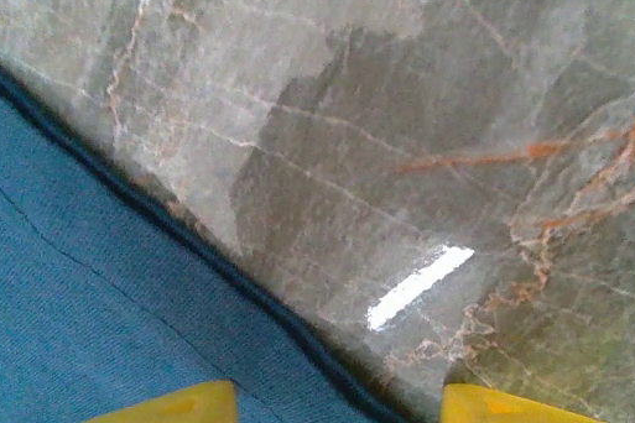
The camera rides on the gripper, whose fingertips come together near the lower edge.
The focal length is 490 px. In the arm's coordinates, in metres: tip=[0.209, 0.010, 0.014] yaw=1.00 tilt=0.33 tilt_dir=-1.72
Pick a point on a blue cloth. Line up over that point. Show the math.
Blue cloth: pixel (83, 306)
Where the gripper would land: (340, 402)
Error right in the picture ≈ -0.050 m
Error up in the picture ≈ 0.017 m
Picture right, in the arm's axes = (cos(yaw), sin(yaw)) = (cos(1.00), sin(1.00)) = (0.540, 0.841)
Picture up, in the arm's axes = (-sin(yaw), cos(yaw)) = (-0.841, 0.540)
Move = error right · picture right + error up · picture up = -0.050 · (0.540, 0.841) + 0.017 · (-0.841, 0.540) = (-0.041, -0.033) m
Target = tip + move = (0.209, 0.010) + (-0.041, -0.033) = (0.168, -0.023) m
Distance to move = √((-0.041)² + (-0.033)²) = 0.053 m
Lined up before the move (within 0.02 m)? 0.053 ≥ 0.02, so no
